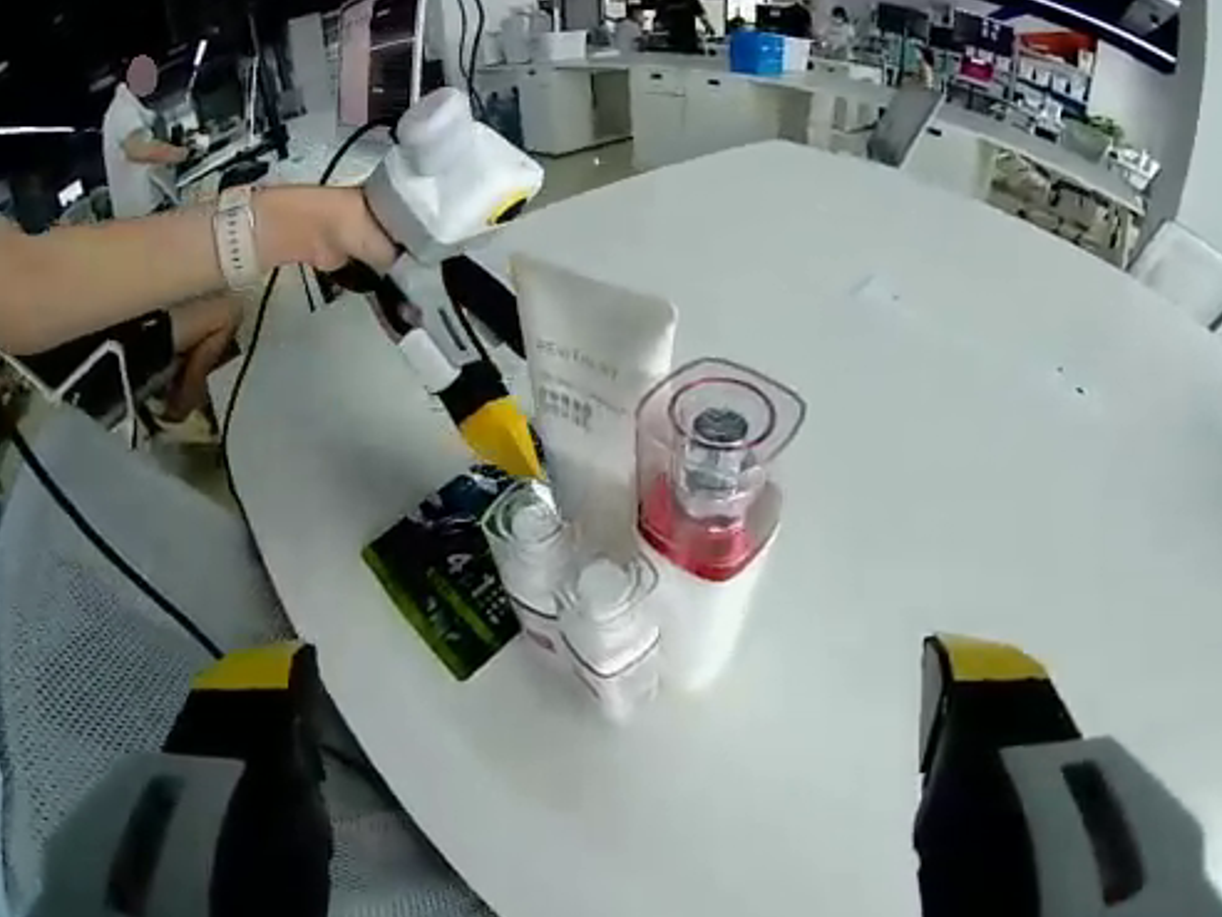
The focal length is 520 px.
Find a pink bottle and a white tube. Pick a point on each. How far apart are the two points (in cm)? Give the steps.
Pink bottle: pixel (716, 426), depth ~ 13.0 cm
White tube: pixel (602, 341), depth ~ 14.5 cm
Difference across the image ~ 3.7 cm
Depth difference = 14.5 - 13.0 = 1.5 cm
Distance = sqrt(difference across the image**2 + depth difference**2) = sqrt(3.7**2 + 1.5**2) = 4.0 cm
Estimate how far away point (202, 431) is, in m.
1.21
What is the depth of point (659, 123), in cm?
270.0
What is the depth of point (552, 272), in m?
0.15
